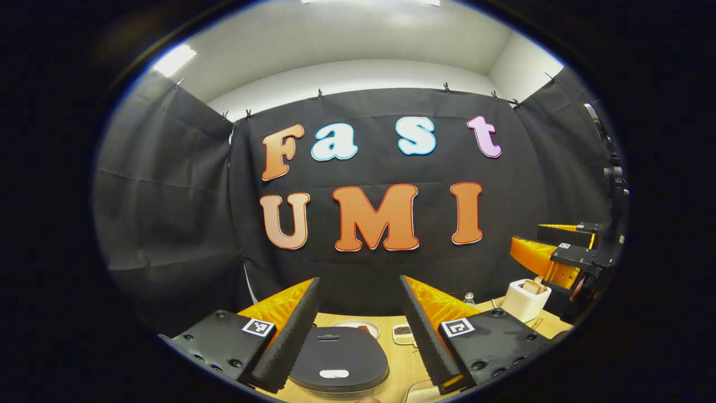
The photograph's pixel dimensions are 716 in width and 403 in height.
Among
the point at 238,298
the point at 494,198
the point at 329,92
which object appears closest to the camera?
the point at 494,198

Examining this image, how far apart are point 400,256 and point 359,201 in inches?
12.69

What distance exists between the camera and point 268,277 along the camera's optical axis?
939 mm

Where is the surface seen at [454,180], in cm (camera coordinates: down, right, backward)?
(-11.2, 42.4, -70.6)

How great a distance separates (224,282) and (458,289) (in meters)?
1.240

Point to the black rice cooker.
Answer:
(338,361)

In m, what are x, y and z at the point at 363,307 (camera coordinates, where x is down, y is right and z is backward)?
(0.573, 0.022, -0.730)

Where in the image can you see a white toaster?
(524, 300)

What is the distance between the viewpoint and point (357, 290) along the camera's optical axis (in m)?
0.740

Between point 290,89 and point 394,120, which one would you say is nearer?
point 394,120

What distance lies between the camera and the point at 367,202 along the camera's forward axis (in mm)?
754

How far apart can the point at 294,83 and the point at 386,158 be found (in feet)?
3.472

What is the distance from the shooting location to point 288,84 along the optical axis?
1023 millimetres

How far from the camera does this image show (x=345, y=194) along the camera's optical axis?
0.781 metres

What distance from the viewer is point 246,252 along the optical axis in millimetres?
928

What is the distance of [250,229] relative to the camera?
936 mm

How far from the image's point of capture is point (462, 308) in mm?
78

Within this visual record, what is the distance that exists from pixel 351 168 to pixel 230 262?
94.0cm

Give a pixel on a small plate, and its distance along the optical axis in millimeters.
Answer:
(353, 323), 609 millimeters

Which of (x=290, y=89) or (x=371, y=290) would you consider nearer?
(x=371, y=290)
